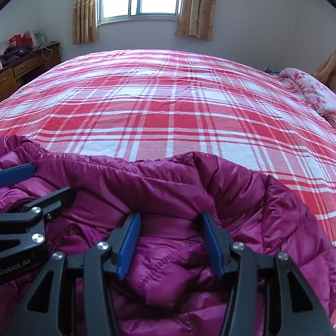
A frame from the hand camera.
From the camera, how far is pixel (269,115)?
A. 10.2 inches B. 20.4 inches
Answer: A. 10.2 inches
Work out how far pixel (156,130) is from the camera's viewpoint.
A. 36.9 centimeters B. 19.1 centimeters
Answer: B. 19.1 centimeters
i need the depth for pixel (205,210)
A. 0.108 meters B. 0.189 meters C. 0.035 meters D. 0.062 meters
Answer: A. 0.108 meters
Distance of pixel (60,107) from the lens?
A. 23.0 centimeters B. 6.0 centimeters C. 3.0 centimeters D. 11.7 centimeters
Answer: A. 23.0 centimeters
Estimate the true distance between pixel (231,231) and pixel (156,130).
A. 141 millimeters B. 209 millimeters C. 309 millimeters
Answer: A. 141 millimeters
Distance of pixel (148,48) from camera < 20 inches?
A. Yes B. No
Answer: B. No
